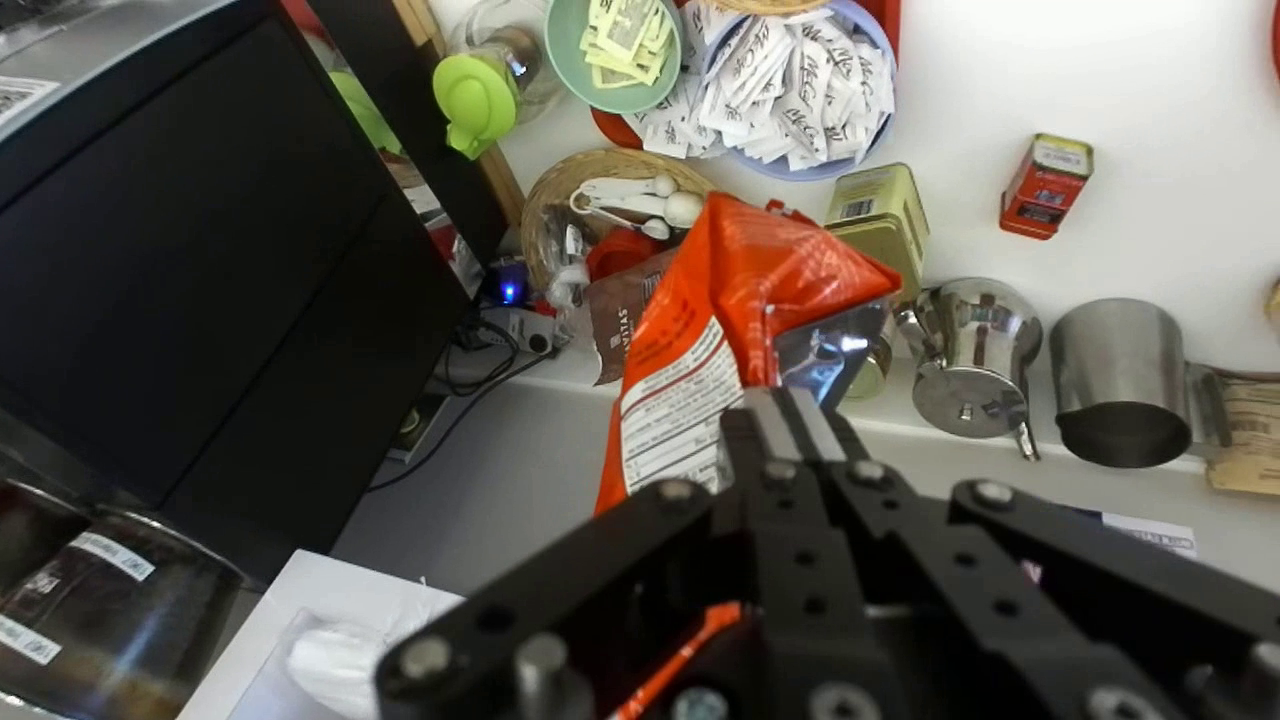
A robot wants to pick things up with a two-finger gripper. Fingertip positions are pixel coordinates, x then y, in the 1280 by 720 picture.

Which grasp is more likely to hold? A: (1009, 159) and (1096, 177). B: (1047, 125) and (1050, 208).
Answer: A

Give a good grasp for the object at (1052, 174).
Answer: [[982, 173], [1100, 193]]

